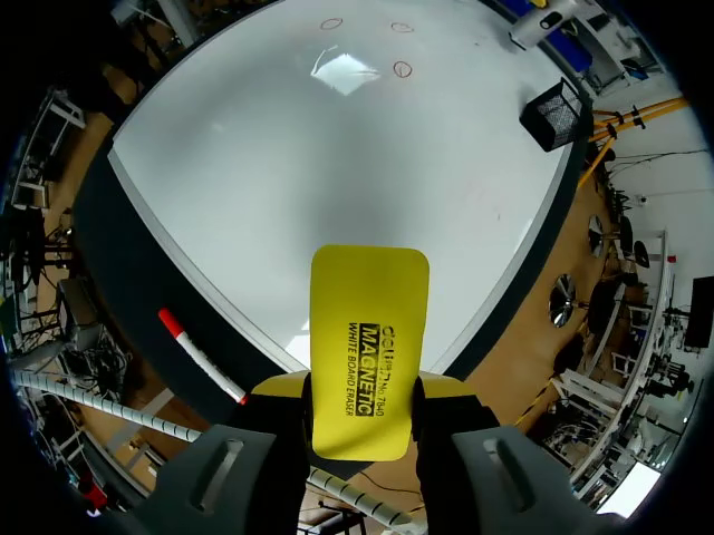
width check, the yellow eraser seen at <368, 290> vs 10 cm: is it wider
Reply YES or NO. NO
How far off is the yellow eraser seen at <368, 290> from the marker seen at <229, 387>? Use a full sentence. The 3D distance between the marker seen at <229, 387> and the yellow eraser seen at <368, 290> comes to 22.1 cm.
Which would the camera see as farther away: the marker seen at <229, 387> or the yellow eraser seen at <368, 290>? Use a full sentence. As for the marker seen at <229, 387> and the yellow eraser seen at <368, 290>, the farther away is the marker.
